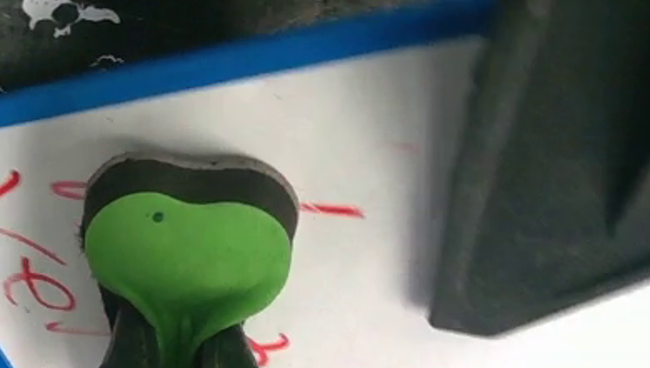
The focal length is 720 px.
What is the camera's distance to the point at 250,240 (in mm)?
114

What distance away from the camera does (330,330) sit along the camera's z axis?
0.15 metres

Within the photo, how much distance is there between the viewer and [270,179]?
0.408 feet

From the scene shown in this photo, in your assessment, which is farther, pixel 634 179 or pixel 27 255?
pixel 27 255

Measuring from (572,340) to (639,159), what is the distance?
52 mm

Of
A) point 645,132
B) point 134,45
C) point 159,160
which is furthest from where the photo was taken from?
point 134,45

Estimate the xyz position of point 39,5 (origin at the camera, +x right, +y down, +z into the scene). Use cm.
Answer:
(-7.7, -4.8, 18.8)

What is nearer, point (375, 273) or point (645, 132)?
point (645, 132)

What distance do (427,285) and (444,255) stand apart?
1.4 cm

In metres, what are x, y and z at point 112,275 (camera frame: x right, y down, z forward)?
(-0.034, 0.015, 0.113)

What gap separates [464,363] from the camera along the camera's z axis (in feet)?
0.49

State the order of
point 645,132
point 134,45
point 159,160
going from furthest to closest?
point 134,45, point 159,160, point 645,132

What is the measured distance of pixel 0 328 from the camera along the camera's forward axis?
17.0 centimetres

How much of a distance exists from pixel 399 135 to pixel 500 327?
0.04 m

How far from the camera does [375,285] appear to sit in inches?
5.53

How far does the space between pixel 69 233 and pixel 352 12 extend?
0.12 metres

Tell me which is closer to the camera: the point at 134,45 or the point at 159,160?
the point at 159,160

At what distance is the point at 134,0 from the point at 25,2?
30 millimetres

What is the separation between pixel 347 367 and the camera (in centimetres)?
15.4

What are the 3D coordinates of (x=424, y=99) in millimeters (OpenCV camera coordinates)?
(15, -13, 117)

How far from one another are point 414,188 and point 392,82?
0.02 metres

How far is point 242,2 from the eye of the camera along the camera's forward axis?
8.34 inches

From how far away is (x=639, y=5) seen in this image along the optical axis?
3.60 inches
